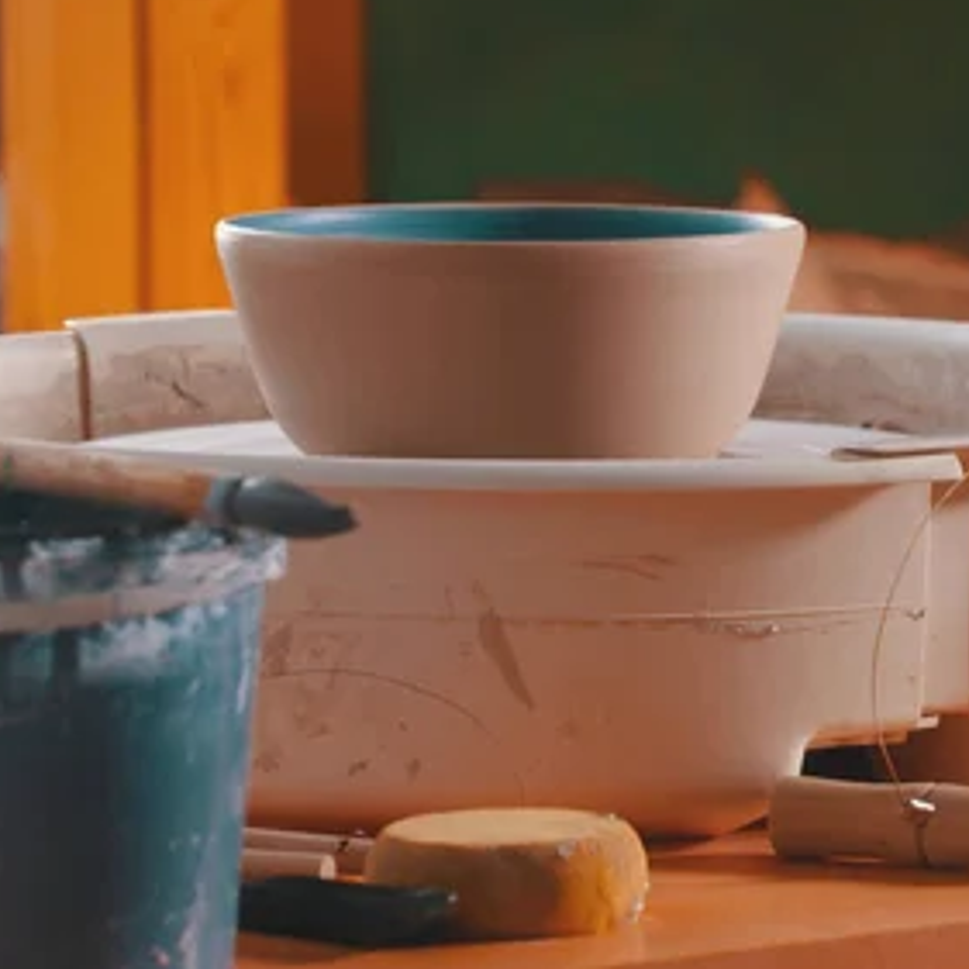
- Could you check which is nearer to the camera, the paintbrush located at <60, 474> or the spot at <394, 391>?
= paintbrush located at <60, 474>
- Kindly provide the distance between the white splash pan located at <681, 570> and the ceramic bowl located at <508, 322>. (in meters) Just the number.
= 0.136
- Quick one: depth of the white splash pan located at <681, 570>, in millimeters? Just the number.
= 1548
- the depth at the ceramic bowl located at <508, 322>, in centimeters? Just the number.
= 163.4
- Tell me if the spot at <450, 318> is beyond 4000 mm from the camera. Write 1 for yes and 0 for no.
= 0
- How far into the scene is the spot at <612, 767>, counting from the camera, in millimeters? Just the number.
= 1566
